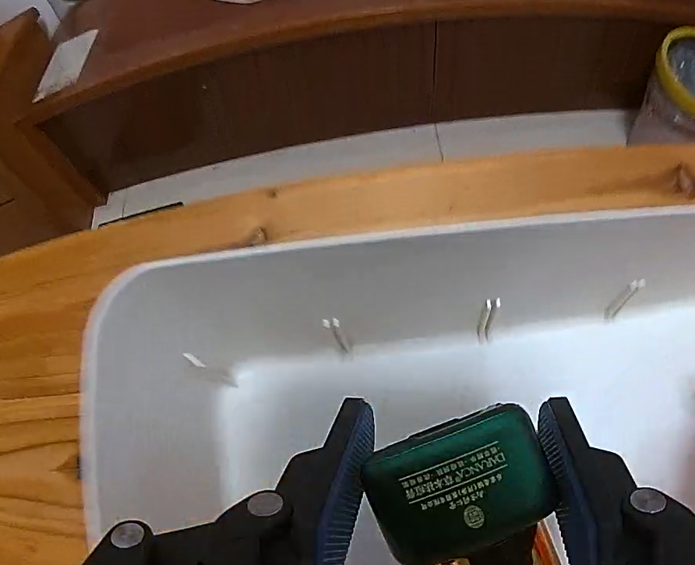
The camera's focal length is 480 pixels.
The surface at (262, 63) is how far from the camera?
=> 79.3cm.
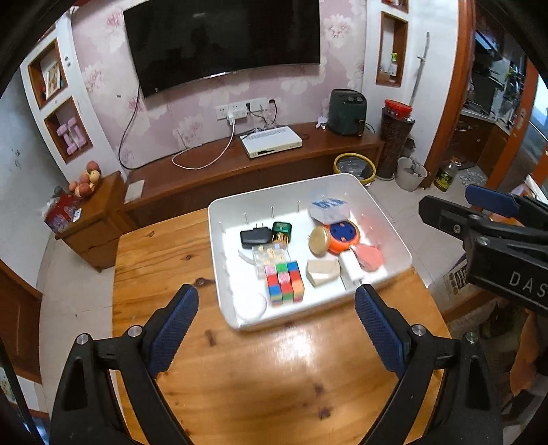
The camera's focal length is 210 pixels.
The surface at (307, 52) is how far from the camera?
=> 90.5cm.
